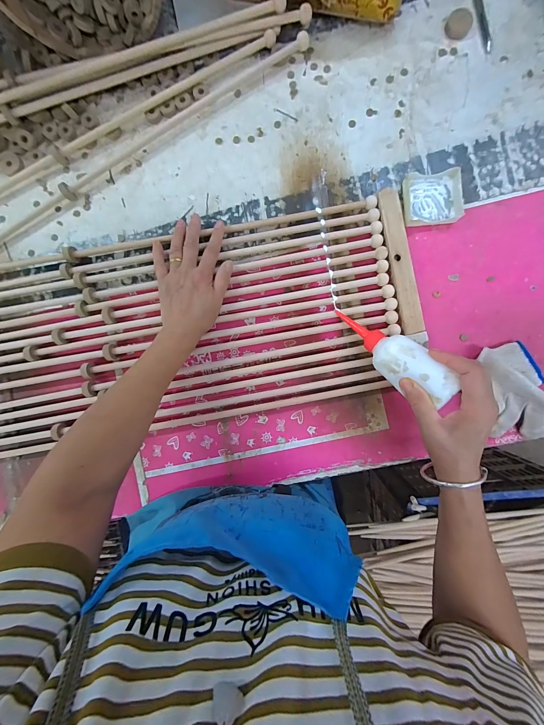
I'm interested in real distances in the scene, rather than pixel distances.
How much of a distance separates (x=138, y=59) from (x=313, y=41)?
0.877 ft

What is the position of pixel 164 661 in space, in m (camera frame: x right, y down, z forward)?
(-0.067, 0.188, 0.166)

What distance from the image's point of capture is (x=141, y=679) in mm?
156

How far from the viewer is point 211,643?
17.6 cm

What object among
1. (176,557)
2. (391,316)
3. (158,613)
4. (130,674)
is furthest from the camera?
(391,316)

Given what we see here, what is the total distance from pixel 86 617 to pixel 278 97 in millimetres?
641

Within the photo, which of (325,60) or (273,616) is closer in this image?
(273,616)

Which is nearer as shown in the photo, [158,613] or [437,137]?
[158,613]

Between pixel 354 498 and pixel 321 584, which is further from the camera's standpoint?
pixel 354 498

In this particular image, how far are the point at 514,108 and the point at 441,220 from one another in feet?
0.622

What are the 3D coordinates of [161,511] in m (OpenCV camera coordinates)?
(-0.167, 0.226, 0.399)

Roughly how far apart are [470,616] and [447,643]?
0.265 ft

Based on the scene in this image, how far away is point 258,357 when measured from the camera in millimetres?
414

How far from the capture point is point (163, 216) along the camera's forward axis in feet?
1.376

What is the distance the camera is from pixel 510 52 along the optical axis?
38.4 centimetres

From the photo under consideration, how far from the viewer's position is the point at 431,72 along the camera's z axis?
0.393 meters

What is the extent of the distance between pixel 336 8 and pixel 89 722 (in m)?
0.757

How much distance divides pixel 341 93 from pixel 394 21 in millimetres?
127

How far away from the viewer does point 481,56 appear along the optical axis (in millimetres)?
387

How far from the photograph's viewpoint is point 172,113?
1.349 feet

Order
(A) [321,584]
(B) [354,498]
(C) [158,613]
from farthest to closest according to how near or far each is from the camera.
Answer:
1. (B) [354,498]
2. (A) [321,584]
3. (C) [158,613]

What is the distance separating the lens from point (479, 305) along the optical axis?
39.2 centimetres

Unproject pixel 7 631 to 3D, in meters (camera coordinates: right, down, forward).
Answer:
(-0.168, 0.171, 0.168)
